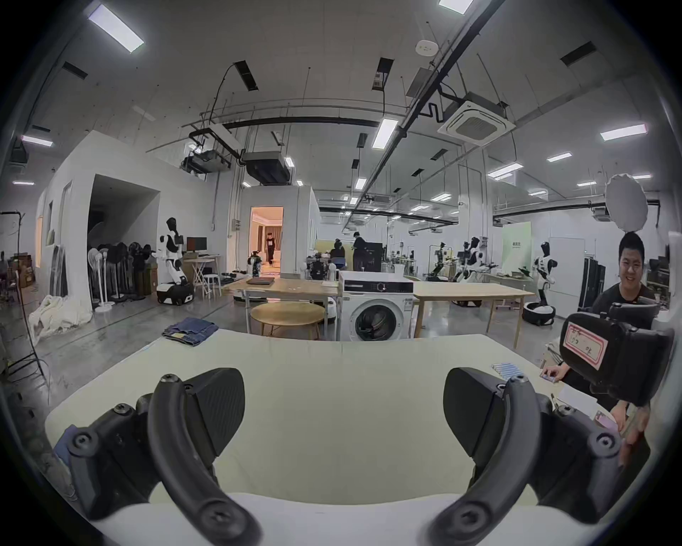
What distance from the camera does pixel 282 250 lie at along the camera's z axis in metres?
6.239

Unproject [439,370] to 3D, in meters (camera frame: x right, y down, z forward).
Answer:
(0.438, 0.431, 0.770)

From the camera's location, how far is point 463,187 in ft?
18.989

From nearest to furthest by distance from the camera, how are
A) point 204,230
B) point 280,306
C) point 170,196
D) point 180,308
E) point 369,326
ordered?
point 369,326 < point 280,306 < point 180,308 < point 170,196 < point 204,230

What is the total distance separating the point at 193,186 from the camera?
168.44 inches

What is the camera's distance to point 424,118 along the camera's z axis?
4.423 meters

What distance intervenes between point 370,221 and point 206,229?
6035 millimetres

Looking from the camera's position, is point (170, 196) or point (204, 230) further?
point (204, 230)

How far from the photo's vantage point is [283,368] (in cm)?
75.7

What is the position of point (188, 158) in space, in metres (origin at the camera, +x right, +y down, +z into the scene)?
(-4.116, -3.105, 3.836)

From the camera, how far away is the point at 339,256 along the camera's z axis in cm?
646.3

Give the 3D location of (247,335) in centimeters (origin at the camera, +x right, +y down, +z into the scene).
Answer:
(-52.7, 34.8, 102.9)

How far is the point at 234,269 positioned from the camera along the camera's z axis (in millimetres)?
5880

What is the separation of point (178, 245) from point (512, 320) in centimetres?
632.9

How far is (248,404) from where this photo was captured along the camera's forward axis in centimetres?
51.3

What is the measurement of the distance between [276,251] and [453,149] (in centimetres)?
734.4

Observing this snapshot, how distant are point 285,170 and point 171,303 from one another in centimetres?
454.8

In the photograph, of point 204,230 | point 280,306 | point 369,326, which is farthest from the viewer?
point 204,230

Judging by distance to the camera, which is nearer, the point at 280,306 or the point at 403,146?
the point at 280,306

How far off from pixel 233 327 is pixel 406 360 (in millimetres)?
2344

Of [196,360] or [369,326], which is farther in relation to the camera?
[369,326]

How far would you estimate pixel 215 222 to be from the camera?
17.089ft

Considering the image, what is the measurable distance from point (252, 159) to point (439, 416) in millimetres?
5786
